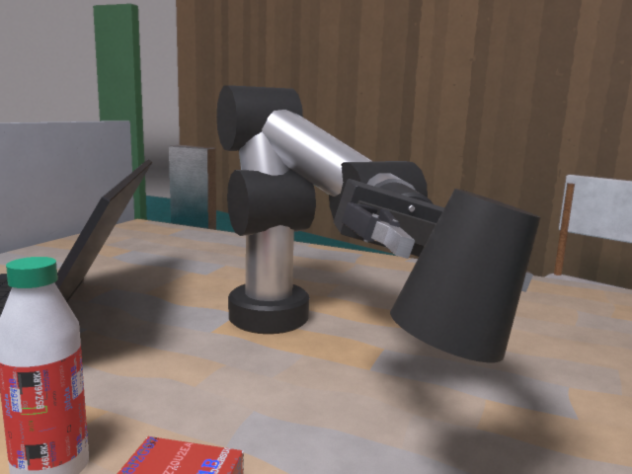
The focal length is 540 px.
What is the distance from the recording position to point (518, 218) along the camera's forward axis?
1.022ft

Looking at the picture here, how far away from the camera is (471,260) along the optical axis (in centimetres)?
31.4

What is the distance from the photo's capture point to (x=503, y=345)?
329 millimetres

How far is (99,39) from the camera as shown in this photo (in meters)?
2.491

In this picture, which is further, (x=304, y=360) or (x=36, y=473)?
(x=304, y=360)

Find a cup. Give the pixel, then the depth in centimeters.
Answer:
[469,277], 31.5 centimeters

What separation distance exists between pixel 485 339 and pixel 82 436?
0.291 m

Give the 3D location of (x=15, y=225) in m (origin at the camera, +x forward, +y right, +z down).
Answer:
(0.961, -0.537, -0.020)

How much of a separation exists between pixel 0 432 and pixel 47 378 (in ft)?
0.412

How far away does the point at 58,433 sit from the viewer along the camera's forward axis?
370 mm

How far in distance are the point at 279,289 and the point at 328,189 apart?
0.136 metres

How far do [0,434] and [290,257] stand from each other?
1.115 feet

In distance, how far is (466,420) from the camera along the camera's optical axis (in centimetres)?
47.5

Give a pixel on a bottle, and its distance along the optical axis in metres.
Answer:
(41,373), 0.355 metres

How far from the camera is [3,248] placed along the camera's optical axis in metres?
0.946

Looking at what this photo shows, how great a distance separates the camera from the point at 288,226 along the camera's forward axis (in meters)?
0.634

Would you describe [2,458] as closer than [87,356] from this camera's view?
Yes

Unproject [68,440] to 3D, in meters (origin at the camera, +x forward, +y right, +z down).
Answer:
(0.377, -0.173, 0.143)

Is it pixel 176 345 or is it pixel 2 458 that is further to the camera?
pixel 176 345
